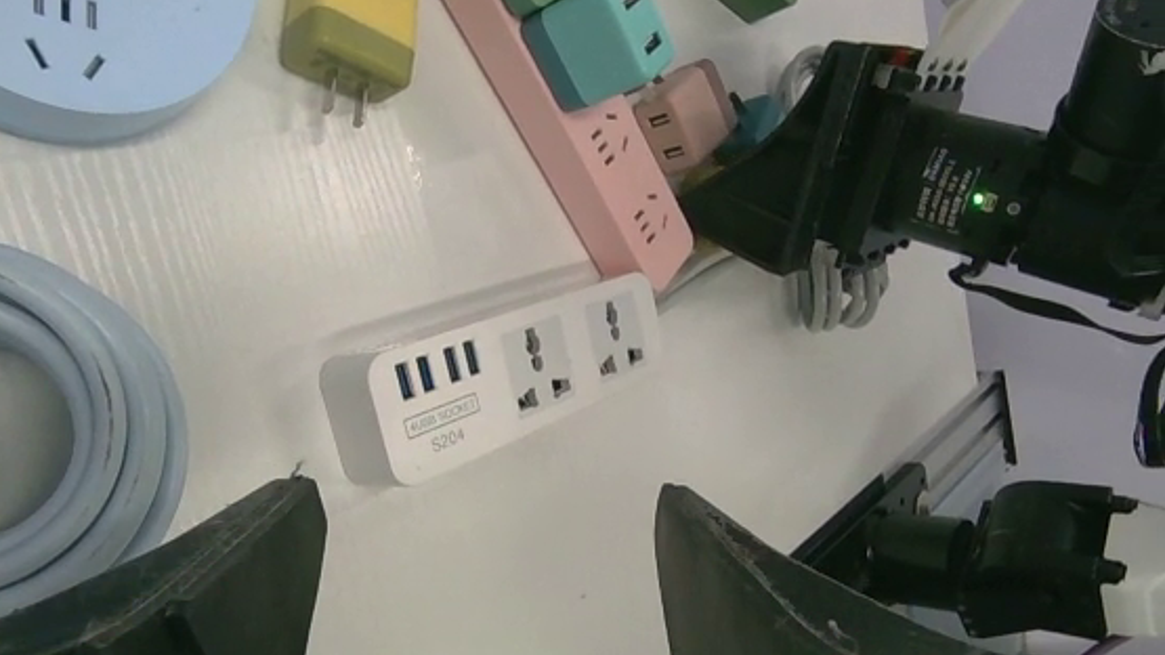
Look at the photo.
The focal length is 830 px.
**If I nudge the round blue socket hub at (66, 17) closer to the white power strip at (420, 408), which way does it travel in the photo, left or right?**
Right.

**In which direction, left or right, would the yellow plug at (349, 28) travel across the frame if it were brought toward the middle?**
Right.

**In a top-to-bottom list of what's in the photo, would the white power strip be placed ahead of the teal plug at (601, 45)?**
No.

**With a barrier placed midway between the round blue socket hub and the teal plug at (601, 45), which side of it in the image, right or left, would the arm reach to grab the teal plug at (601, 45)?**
Right.

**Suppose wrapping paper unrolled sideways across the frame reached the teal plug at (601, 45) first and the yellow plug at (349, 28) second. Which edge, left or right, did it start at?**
Right.

